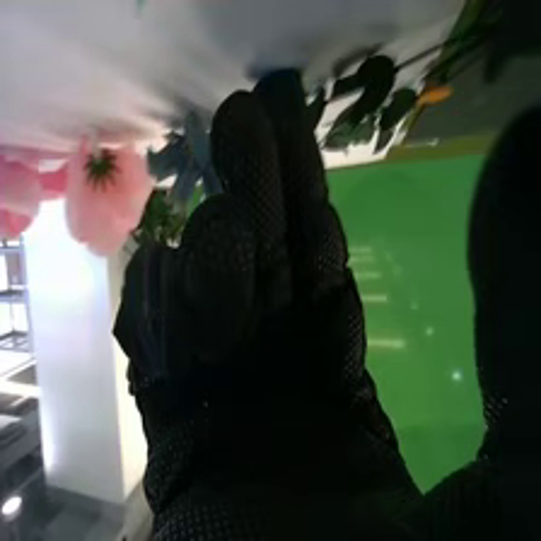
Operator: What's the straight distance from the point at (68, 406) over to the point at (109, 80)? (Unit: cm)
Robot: Somewhere around 343.4 centimeters.
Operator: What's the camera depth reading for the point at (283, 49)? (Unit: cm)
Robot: I'd estimate 9.2 centimeters.
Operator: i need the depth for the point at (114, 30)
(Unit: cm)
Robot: 7.5 centimeters.
